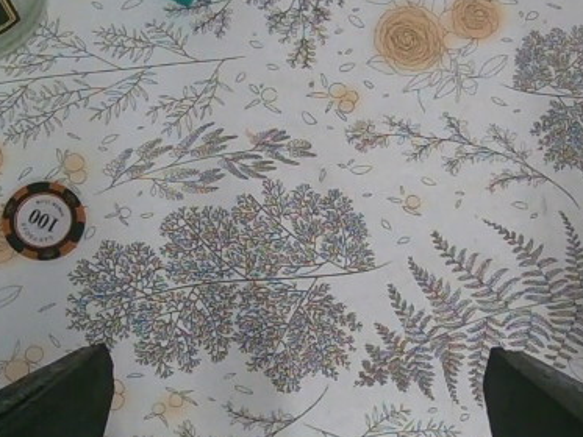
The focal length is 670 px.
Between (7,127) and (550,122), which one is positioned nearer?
(7,127)

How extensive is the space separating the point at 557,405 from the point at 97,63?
1.020 feet

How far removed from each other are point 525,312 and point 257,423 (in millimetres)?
150

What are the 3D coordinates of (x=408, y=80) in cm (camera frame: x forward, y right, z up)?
(37.1, 6.4, 7.4)

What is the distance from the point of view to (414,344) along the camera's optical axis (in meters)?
0.336

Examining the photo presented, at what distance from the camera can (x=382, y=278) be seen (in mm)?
342

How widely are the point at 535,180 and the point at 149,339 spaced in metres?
0.219

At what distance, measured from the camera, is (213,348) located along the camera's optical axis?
12.89 inches

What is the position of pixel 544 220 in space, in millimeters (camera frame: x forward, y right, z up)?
(357, 135, -2)

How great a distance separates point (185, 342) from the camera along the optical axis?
32.7 cm

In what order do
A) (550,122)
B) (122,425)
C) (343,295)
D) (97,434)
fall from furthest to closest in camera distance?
(550,122)
(343,295)
(122,425)
(97,434)

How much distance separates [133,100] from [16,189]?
0.074 meters

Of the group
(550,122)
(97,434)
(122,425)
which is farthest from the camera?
(550,122)

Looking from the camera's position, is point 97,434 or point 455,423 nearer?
point 97,434

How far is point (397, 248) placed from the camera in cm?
34.7

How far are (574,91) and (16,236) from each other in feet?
1.005

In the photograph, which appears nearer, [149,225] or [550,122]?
[149,225]

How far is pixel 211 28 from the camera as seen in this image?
1.210 ft

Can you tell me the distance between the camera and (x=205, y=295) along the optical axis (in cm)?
33.4

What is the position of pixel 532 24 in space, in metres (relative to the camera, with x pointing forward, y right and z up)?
(0.385, 0.136, 0.109)

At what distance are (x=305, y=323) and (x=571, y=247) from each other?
14.9cm

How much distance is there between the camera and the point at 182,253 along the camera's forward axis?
338mm

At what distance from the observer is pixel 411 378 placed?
0.331 meters
